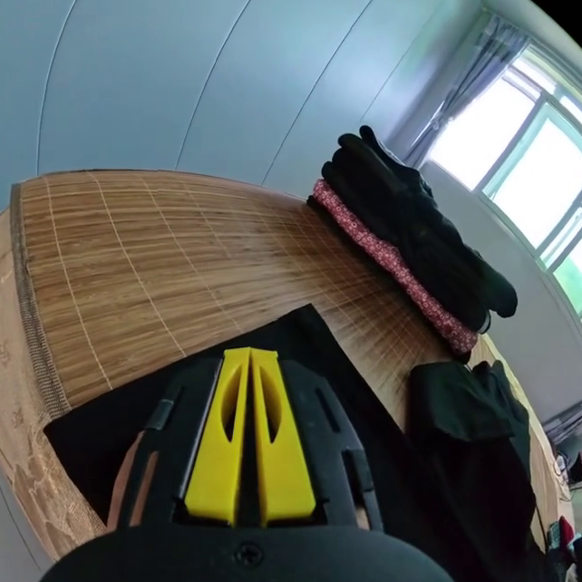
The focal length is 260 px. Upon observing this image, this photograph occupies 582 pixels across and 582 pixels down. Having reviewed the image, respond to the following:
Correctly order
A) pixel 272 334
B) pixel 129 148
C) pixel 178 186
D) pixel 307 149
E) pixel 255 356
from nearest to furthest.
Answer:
1. pixel 255 356
2. pixel 272 334
3. pixel 178 186
4. pixel 129 148
5. pixel 307 149

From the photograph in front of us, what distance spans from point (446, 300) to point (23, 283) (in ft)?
2.293

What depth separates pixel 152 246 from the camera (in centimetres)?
25.6

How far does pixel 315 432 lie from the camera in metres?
0.073

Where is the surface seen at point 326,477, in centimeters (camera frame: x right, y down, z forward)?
(1.2, 5.0, 5.8)

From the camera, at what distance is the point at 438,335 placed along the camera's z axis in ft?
1.929

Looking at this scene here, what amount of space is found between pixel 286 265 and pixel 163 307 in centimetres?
21.8

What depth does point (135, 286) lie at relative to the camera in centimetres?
20.8

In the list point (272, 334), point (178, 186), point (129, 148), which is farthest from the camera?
point (129, 148)

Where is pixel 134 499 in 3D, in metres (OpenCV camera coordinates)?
(-0.040, 0.053, 0.043)

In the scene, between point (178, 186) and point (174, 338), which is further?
point (178, 186)

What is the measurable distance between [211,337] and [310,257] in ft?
0.962

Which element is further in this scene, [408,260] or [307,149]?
[307,149]

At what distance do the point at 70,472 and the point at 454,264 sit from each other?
2.178ft

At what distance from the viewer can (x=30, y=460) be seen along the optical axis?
3.25 inches

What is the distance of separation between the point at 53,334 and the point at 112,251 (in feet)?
0.366

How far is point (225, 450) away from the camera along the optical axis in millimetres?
63

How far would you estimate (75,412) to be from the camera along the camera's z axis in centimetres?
9.6

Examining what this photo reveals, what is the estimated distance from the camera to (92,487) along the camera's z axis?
8.0 cm

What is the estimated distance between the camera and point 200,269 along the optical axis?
0.906ft

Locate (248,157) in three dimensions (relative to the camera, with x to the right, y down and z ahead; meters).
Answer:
(-0.186, -0.686, 1.229)

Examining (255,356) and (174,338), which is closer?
(255,356)

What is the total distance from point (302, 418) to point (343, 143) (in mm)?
660
